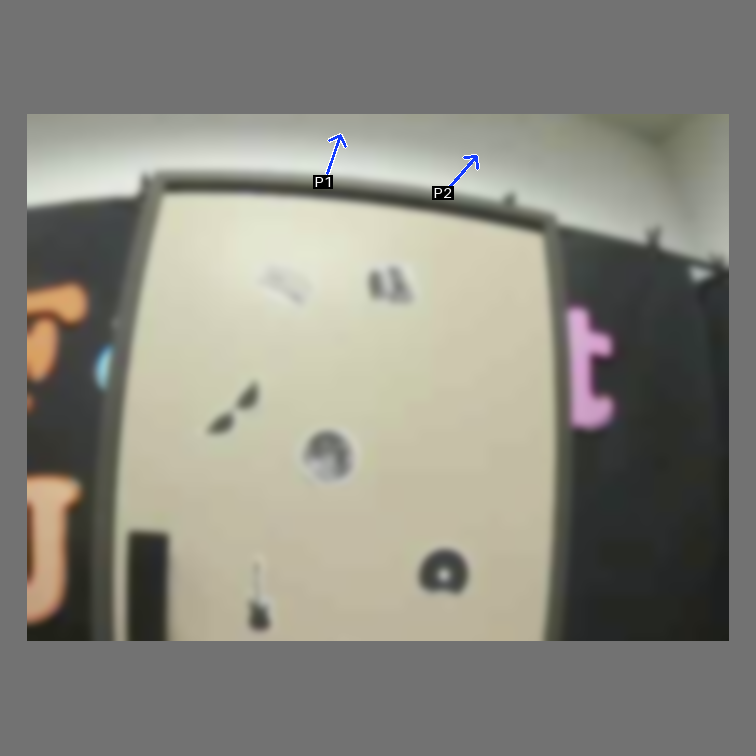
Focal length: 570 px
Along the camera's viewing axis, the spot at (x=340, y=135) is 54.1 inches out.
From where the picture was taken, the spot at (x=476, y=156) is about 56.9 inches away.
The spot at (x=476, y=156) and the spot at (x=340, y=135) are 14.0 inches apart.
